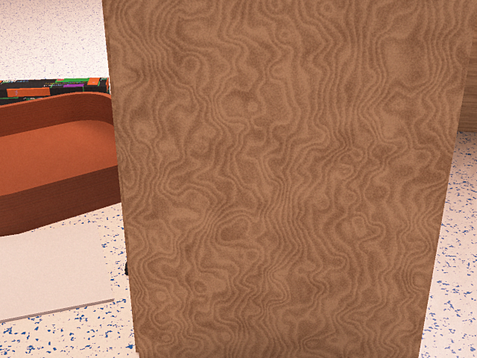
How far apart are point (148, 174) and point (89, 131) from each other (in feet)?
1.32

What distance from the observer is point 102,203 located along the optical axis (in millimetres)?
500

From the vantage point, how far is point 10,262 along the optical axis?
0.42 metres

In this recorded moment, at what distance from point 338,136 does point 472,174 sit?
348mm

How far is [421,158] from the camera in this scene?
10.55 inches

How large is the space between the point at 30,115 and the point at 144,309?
0.41m

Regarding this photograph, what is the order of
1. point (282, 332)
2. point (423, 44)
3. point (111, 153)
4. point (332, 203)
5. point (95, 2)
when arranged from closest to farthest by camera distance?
point (423, 44) → point (332, 203) → point (282, 332) → point (111, 153) → point (95, 2)

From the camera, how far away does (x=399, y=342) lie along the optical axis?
31.4 centimetres

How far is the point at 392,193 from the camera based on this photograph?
0.28 meters

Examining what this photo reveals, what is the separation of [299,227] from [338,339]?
0.07m

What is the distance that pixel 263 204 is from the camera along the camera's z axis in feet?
0.94

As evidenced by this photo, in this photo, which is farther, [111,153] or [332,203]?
[111,153]

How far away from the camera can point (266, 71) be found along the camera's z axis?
25.7 centimetres

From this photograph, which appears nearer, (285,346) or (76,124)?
(285,346)

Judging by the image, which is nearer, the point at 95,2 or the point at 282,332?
the point at 282,332

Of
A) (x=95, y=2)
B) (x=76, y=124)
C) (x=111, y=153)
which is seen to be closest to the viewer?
(x=111, y=153)

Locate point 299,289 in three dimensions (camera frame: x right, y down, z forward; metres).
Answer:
(0.032, 0.058, 0.305)

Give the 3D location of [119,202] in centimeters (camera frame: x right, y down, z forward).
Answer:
(-10.4, 2.1, 51.0)

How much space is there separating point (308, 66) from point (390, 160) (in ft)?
0.19

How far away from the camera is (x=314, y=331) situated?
31.6 cm

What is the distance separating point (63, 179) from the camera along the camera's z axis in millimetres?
470

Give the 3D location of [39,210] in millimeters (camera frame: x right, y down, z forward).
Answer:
(-159, 25, 466)

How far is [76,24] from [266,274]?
1.10 m
